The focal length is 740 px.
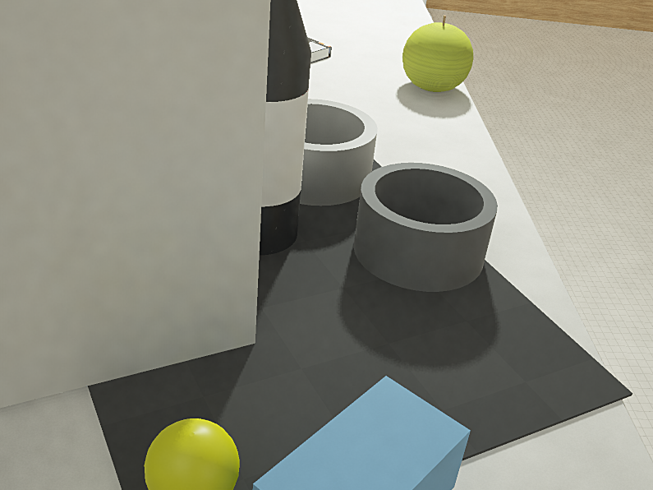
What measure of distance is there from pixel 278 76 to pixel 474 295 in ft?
0.641

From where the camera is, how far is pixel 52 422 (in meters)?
0.383

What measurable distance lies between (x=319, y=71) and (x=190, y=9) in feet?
1.702

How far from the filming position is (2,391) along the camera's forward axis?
0.380m

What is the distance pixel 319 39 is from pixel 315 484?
0.697 m

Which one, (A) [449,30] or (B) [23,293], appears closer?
(B) [23,293]

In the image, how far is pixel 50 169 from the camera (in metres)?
0.327

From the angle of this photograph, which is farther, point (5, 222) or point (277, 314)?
point (277, 314)

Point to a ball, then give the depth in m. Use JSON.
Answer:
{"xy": [192, 459], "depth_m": 0.320}

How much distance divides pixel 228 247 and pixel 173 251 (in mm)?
30

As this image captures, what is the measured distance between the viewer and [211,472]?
12.65 inches

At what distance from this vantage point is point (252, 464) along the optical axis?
0.370m

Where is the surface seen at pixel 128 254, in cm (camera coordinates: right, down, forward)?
(-9.9, 0.5, 36.9)

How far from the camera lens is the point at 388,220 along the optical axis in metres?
0.483

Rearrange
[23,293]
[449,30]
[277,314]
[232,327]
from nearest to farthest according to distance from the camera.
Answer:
[23,293] < [232,327] < [277,314] < [449,30]

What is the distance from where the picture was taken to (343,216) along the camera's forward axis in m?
0.572

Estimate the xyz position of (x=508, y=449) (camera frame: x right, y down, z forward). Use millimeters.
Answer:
(97, 109, 395)

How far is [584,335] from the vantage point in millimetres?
480
